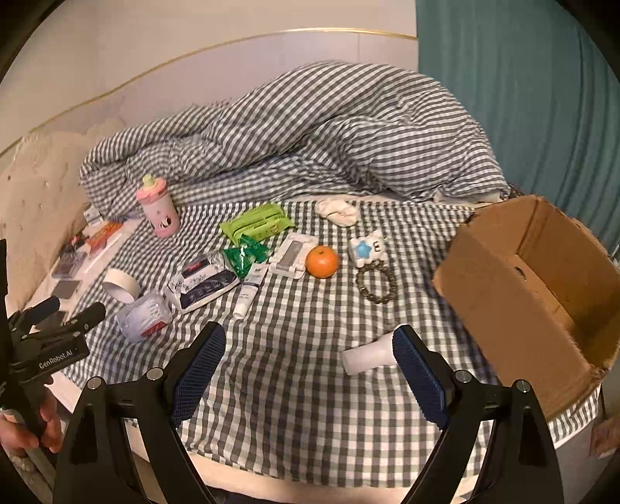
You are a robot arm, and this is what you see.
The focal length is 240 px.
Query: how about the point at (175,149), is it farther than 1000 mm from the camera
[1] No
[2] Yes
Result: [1]
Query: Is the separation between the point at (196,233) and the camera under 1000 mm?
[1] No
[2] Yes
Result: [2]
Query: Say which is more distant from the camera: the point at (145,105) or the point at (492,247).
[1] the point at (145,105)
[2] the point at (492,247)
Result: [1]
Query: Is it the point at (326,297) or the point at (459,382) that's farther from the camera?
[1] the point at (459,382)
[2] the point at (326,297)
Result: [2]
